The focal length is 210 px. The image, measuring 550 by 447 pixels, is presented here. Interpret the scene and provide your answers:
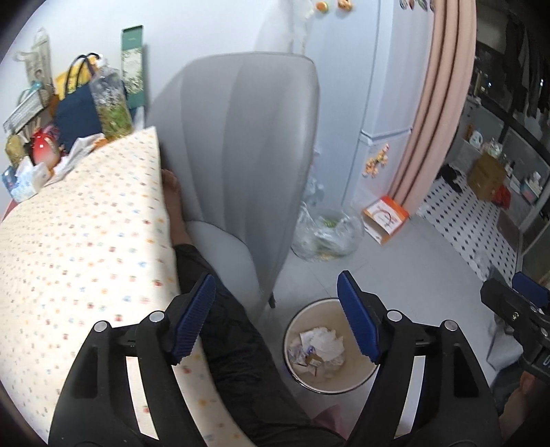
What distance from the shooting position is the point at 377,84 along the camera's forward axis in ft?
1.896

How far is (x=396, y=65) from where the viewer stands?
52.2 centimetres

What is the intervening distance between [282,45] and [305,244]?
0.979m

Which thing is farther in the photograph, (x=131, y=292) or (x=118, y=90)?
(x=118, y=90)

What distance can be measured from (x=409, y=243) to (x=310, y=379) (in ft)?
3.238

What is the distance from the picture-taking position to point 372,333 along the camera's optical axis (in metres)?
0.066

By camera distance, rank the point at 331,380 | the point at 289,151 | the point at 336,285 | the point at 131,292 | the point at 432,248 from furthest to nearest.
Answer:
the point at 432,248, the point at 336,285, the point at 331,380, the point at 289,151, the point at 131,292

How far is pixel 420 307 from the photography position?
825 millimetres

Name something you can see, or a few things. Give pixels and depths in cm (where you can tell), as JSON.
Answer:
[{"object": "grey chair", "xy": [241, 165], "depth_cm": 43.8}, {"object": "dotted cloth", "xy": [79, 241]}, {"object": "orange box", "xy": [387, 217], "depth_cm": 109.5}, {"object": "round beige waste bin", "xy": [358, 382], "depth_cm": 34.9}]

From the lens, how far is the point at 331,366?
0.543 meters

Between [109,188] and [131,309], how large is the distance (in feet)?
0.746

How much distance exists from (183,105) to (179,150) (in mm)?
121

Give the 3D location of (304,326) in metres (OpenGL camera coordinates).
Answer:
(0.084, -0.304, -0.550)

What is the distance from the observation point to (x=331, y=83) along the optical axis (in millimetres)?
743

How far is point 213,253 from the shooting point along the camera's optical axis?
0.539 meters

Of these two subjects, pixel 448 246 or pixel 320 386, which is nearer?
pixel 320 386

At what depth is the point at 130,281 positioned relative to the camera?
0.551 ft

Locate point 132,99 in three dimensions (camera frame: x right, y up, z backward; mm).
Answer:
(-557, 475, -589)
